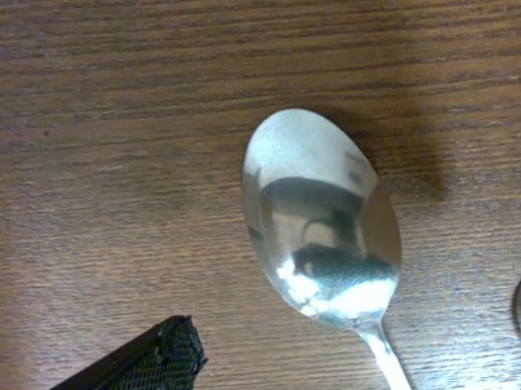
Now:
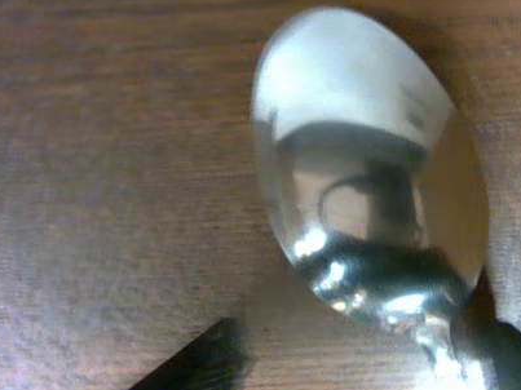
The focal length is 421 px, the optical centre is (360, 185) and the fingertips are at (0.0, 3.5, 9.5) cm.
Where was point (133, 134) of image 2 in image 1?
[160, 196]
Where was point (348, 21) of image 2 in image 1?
[307, 120]
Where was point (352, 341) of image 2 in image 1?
[318, 337]
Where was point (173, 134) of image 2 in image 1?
[187, 195]
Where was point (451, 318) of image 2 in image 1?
[382, 317]
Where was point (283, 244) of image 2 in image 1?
[265, 268]
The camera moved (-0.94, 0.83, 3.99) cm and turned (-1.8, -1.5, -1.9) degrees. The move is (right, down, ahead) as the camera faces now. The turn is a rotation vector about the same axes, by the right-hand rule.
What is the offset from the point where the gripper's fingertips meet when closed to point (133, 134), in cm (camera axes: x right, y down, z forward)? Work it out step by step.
Same point in image 1: (160, 196)
Lens distortion: small
Without the rotation = (160, 196) rotated by (1.8, 1.5, 1.9) degrees = (173, 176)
Disparity in y = 176 - 134 = 42 px
Pixels from centre = 176 - 185 = -9 px
Depth = (focal length * move down - pixels from centre * move ahead) / disparity = (421 * 0.83 - (-9) * 3.99) / 42 = (349.43 - (-35.91)) / 42 = 385.34 / 42 = 9.2 cm
Right of the camera = (x - centre x) * depth / focal length = (133 - 360) * 9.2 / 421 = -5.0 cm
Down from the camera = (y - centre y) * depth / focal length = (134 - 185) * 9.2 / 421 = -1.1 cm
From the fingertips = (right, down, depth) - fingertips = (-5.0, -1.1, 9.2) - (0.0, 3.5, 9.5) = (-5.0, -4.6, -0.3) cm
Between the fingers? no
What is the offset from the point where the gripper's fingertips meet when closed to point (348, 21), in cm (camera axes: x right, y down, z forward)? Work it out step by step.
Same point in image 1: (307, 120)
Lens distortion: small
Without the rotation = (307, 120) rotated by (1.8, 1.5, 1.9) degrees = (320, 105)
Disparity in y = 105 - 21 = 84 px
Pixels from centre = 105 - 185 = -80 px
Depth = (focal length * move down - pixels from centre * move ahead) / disparity = (421 * 0.83 - (-80) * 3.99) / 84 = (349.43 - (-319.2)) / 84 = 668.63 / 84 = 8.0 cm
Right of the camera = (x - centre x) * depth / focal length = (348 - 360) * 8.0 / 421 = -0.2 cm
Down from the camera = (y - centre y) * depth / focal length = (21 - 185) * 8.0 / 421 = -3.1 cm
From the fingertips = (right, down, depth) - fingertips = (-0.2, -3.1, 8.0) - (0.0, 3.5, 9.5) = (-0.2, -6.6, -1.5) cm
Between the fingers? no
